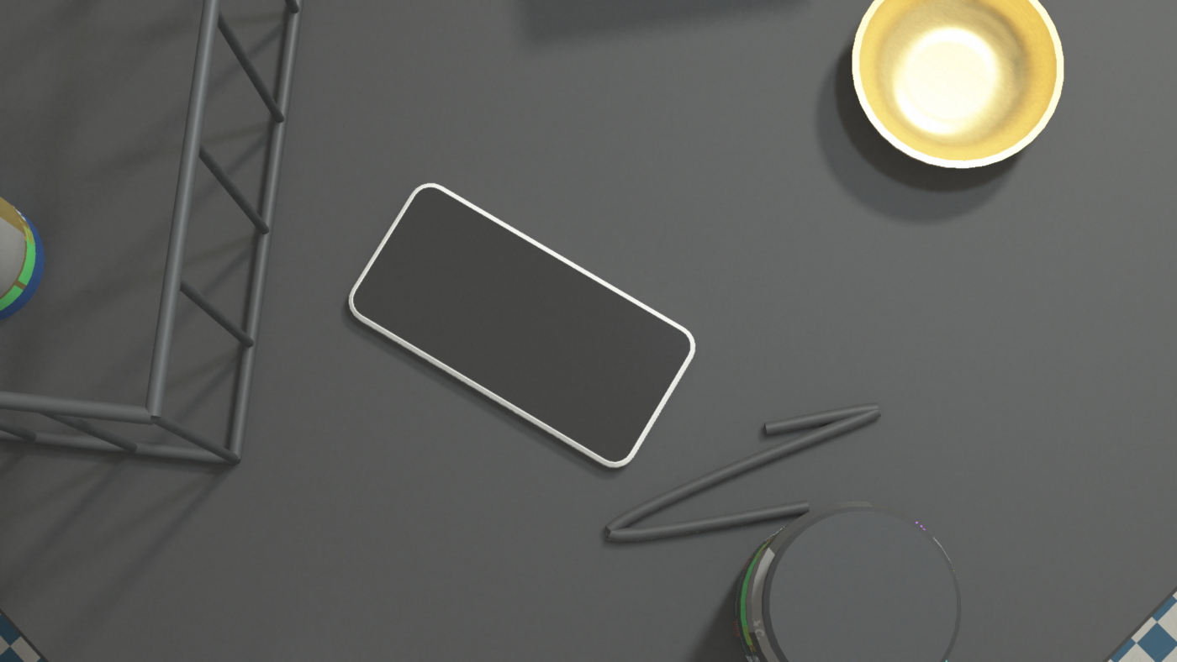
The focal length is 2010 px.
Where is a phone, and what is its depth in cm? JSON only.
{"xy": [522, 325], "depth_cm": 90.0}
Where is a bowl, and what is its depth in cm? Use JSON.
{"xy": [957, 76], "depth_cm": 92.1}
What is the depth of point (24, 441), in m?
0.895
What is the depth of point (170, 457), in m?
0.893
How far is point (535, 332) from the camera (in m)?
0.899
